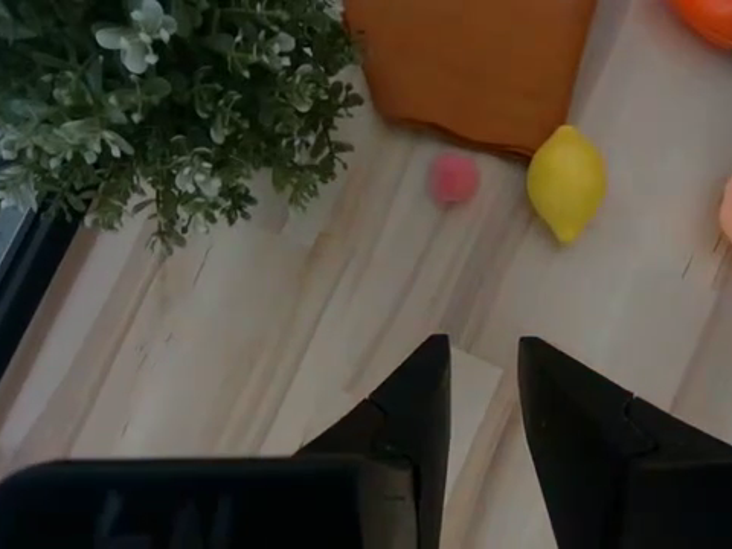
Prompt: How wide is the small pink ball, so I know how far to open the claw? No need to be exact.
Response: roughly 29 mm

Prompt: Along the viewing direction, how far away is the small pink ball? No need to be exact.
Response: roughly 286 mm

